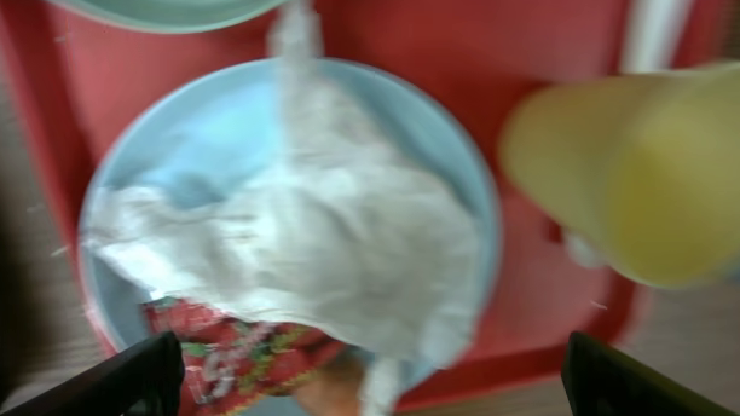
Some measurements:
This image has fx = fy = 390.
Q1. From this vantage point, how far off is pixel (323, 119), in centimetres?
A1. 16.1 centimetres.

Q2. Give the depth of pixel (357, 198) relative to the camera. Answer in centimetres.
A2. 17.2 centimetres.

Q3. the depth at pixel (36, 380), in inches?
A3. 7.9 inches.

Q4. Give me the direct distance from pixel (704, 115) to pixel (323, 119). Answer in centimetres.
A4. 14.3 centimetres.

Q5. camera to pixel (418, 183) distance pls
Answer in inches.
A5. 6.9 inches.

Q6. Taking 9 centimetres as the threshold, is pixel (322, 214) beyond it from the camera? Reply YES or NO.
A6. YES.

